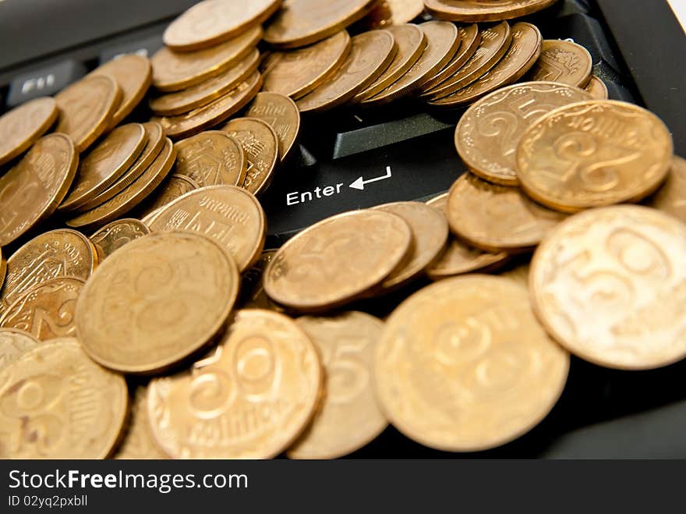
Operator: I'd like to know the distance between the point at column 475, row 77 and the gold coin at column 467, row 365.
Robot: 5.3 cm
Operator: What's the depth to the gold coin at column 467, row 365?
Robot: 10.9 cm
Operator: What depth does the camera see the point at column 624, row 234 at?
Robot: 11.2 cm
